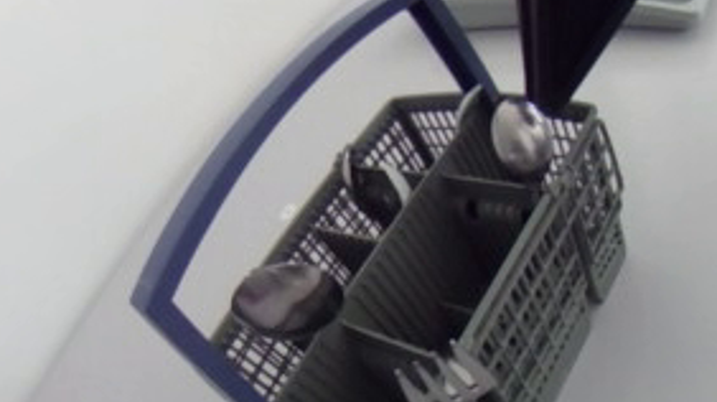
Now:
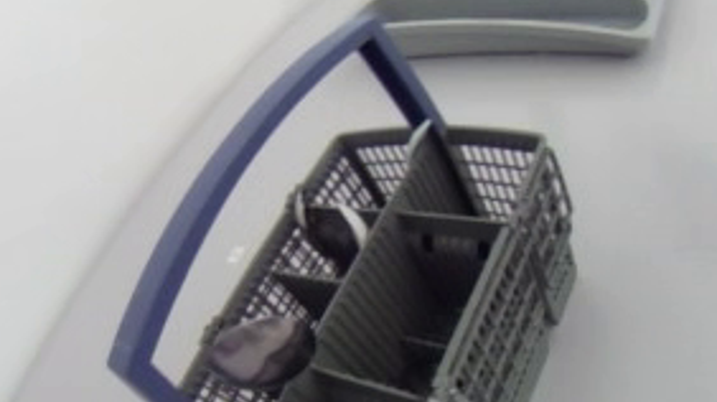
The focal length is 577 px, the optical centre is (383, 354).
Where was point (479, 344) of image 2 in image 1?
[511, 310]
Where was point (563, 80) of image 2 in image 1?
[614, 55]
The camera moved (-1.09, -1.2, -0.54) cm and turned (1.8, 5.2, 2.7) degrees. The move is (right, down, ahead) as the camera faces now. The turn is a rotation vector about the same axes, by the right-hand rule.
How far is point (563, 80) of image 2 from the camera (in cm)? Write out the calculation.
In image 1: (614, 55)
Lens distortion: too large to triangulate
Depth: about 48.1 cm
